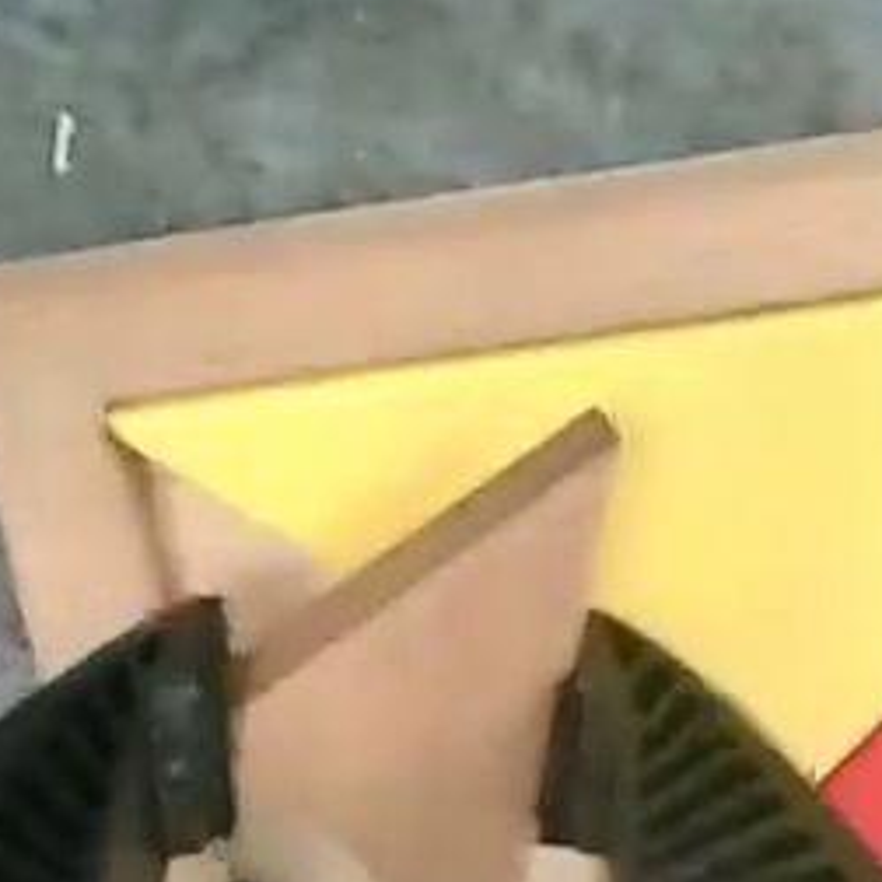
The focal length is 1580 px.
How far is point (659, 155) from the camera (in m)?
0.130
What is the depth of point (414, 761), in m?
0.133
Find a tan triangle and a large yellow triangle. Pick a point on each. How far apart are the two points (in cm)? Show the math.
Tan triangle: at (404, 691), depth ≈ 12.9 cm
Large yellow triangle: at (845, 474), depth ≈ 13.2 cm
Offset across the image ≈ 4.1 cm
Depth offset = 13.2 − 12.9 = 0.3 cm
Total distance = √(offset across the image² + depth offset²) = √(4.1² + 0.3²) = 4.1 cm
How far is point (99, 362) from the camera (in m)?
0.126
